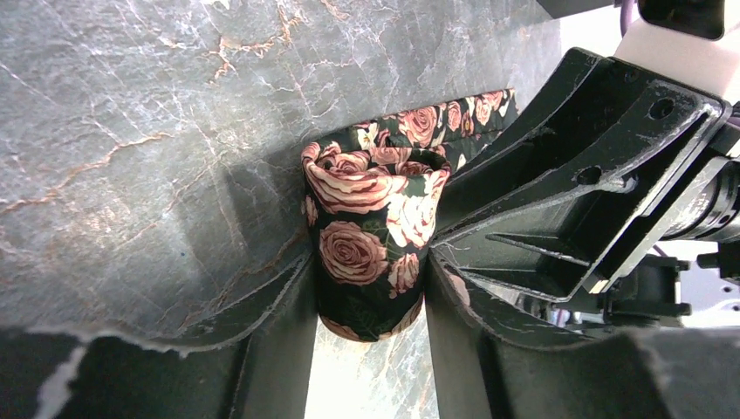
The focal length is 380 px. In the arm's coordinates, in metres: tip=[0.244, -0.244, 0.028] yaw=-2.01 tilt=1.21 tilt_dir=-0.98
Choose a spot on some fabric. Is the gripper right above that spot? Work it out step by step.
Fabric: pixel (366, 300)
Spot straight below the gripper: (330, 255)
Offset right in the picture ~ -0.020 m, ignoring height (the point only appears right of the landing spot because of the viewpoint)
Offset up in the picture ~ -0.012 m
Picture right, in the arm's axes = (cos(yaw), sin(yaw)) = (cos(-2.01), sin(-2.01)) = (-0.425, -0.905)
Picture up, in the arm's axes = (-sin(yaw), cos(yaw)) = (0.905, -0.425)
Move = offset right * picture right + offset up * picture up = -0.020 * (-0.425, -0.905) + (-0.012) * (0.905, -0.425) = (-0.002, 0.023) m
New position = tip + move = (0.244, -0.244) + (-0.002, 0.023) = (0.242, -0.221) m
Length of the move = sqrt((-0.002)**2 + 0.023**2) = 0.023 m
Lined up (within 0.02 m)? 0.023 >= 0.02, so no
